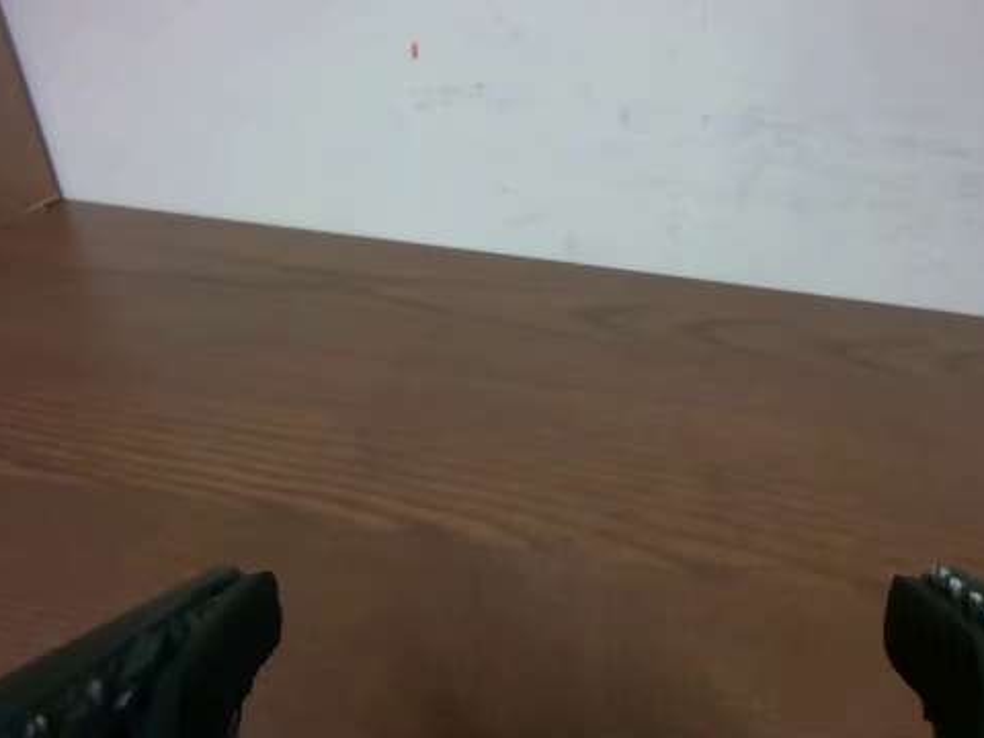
Depth reading at the wooden board at [581, 480] in centimeters? Roughly is fine. Leave out the unit.
=> 36
